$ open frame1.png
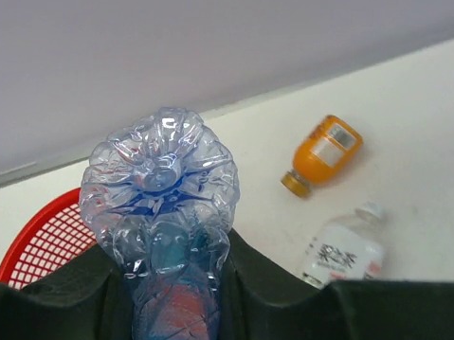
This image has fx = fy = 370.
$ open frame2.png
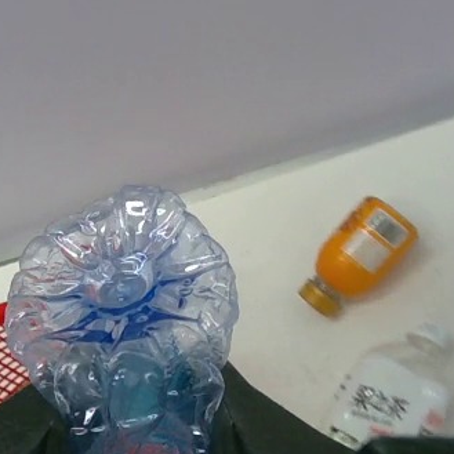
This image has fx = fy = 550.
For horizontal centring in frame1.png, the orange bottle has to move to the left.
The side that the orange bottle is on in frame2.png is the right.
